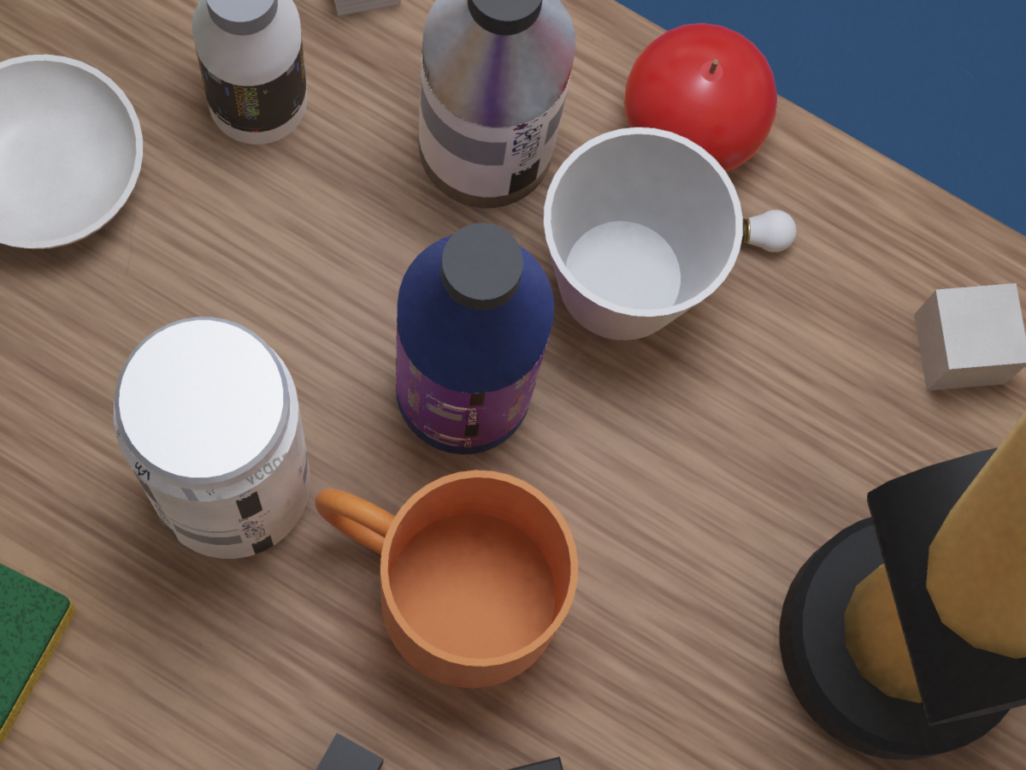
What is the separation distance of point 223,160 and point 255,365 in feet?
0.687

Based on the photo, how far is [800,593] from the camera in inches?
33.06

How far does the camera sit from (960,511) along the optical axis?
0.608 metres

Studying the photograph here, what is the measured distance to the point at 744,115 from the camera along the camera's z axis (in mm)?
869

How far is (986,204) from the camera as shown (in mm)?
1788

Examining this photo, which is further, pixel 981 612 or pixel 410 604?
pixel 410 604

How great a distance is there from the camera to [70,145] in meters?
0.903

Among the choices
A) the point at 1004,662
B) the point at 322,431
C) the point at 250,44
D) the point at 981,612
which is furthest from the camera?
the point at 322,431

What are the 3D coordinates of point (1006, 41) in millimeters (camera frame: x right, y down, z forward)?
(469, -326, 1833)

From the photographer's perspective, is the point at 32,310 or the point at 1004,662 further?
the point at 32,310

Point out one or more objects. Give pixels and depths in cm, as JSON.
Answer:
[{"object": "cube", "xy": [971, 336], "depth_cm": 87.1}, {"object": "bulb", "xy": [769, 230], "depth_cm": 89.8}]

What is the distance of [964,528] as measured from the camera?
1.948 feet

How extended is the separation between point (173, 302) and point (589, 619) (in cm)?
24.0

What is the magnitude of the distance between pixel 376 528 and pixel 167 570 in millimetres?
116

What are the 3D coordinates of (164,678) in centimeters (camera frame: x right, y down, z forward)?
(-15.2, 12.8, 84.5)

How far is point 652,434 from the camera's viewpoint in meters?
0.888

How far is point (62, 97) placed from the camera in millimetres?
902

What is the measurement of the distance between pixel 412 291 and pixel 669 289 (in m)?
0.186
